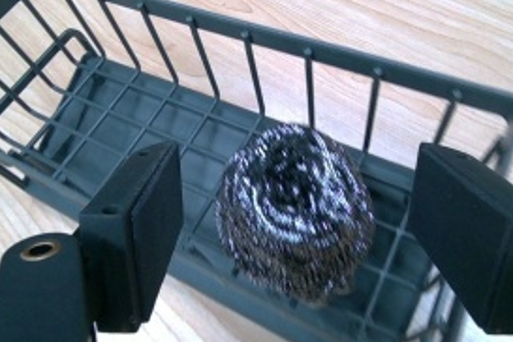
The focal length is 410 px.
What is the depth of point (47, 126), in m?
0.226
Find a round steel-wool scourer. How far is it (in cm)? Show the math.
Position in the image: (294, 215)
Edge pixels: (221, 179), (370, 243)
Size in the image = √((370 - 221)² + (243 - 179)²) = 162 px
True size ≈ 5.2 cm
Depth = focal length · true size / size in the image = 410 · 5.2 / 162 = 13.2 cm
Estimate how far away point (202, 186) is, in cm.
21.4
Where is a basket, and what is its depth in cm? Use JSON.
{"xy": [87, 70], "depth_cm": 24.6}
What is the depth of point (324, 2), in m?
0.309
